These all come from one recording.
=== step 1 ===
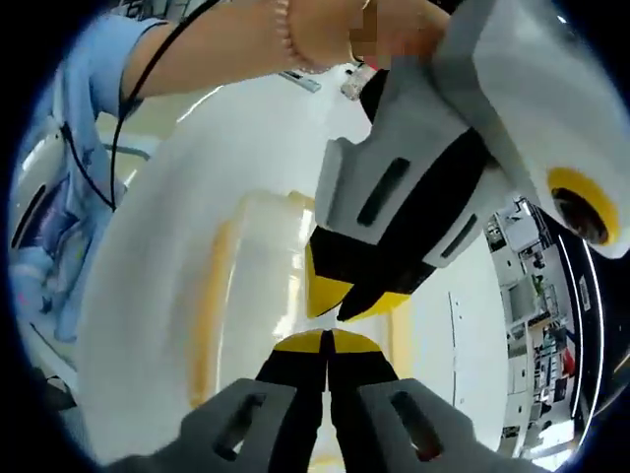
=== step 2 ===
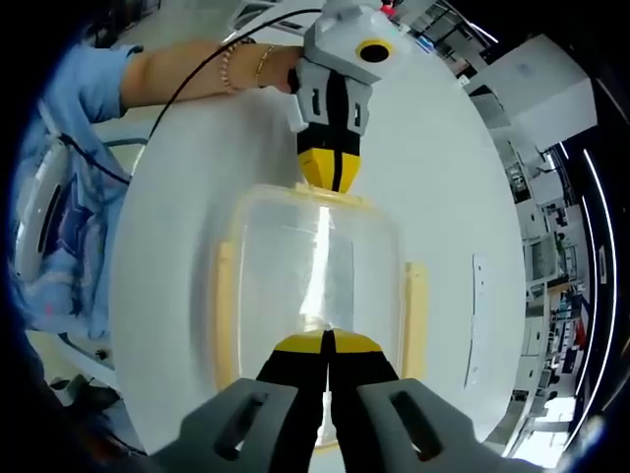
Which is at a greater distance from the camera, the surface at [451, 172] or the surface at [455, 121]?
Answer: surface at [455, 121]
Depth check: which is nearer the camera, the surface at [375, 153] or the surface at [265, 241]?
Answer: surface at [265, 241]
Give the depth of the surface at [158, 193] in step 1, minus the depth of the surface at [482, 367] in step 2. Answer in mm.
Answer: -164
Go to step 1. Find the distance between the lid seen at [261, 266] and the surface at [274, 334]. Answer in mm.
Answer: 70
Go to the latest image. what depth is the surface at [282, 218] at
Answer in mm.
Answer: 209
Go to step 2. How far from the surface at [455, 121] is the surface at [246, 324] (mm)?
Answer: 788
